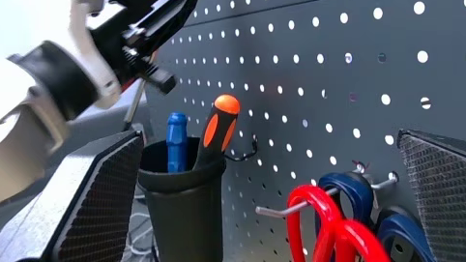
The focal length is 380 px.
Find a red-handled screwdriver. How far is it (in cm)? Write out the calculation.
Pixel: (219, 127)
Edges: (204, 129), (230, 138)
Size in pixels = √((230 - 204)² + (138 - 129)²) = 28 px
True size ≈ 2.3 cm
Depth = focal length × true size / size in pixels = 380 × 2.3 / 28 = 31.2 cm
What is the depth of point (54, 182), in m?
0.07
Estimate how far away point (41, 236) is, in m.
0.06
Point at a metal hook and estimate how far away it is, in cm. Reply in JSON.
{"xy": [249, 155], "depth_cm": 35.4}
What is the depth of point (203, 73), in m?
0.41
